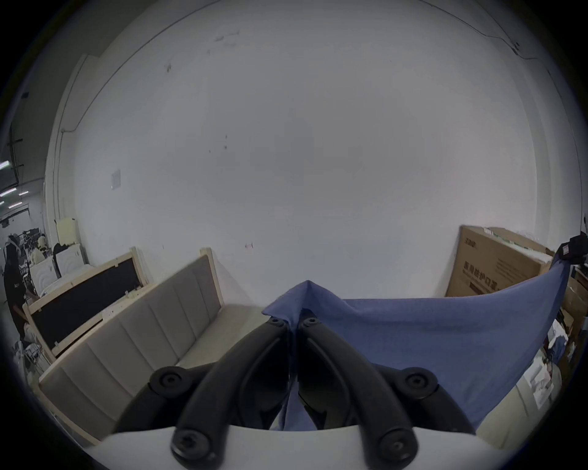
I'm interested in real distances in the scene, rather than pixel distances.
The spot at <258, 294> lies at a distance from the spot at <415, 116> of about 52.3 inches.
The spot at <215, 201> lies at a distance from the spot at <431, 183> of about 45.8 inches.
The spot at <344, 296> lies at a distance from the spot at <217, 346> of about 28.3 inches.
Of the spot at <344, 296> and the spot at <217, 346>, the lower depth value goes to the spot at <217, 346>.
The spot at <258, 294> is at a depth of 39.4 inches.
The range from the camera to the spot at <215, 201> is 35.0 inches.
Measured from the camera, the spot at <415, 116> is 23.6 inches away.
